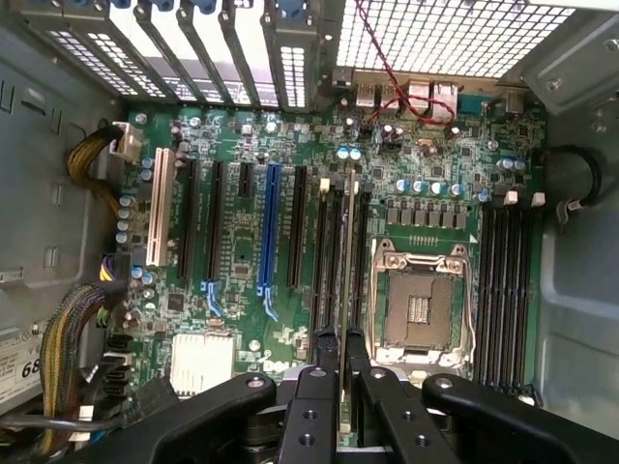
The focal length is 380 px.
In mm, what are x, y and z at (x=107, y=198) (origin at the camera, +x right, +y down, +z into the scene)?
(-146, -28, 276)

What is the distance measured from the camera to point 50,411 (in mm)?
204

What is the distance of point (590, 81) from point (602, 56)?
2.0 centimetres

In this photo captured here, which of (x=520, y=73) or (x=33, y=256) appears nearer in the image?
(x=33, y=256)

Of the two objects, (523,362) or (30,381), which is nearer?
(30,381)

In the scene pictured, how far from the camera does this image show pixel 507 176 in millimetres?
290

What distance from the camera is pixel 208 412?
0.286 ft

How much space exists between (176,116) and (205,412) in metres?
0.254

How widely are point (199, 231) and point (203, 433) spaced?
21.5 centimetres

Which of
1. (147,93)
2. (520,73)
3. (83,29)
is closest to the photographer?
(83,29)

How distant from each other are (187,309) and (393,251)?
16.0 cm

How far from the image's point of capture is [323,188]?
10.62 inches

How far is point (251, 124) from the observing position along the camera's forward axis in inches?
11.43

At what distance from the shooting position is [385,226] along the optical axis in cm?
28.7

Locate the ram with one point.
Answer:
[344, 260]

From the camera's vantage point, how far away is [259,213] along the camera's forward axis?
0.946 feet

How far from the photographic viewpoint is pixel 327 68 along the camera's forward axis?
0.852 ft

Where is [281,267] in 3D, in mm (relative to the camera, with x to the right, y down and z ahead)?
(-20, 23, 286)
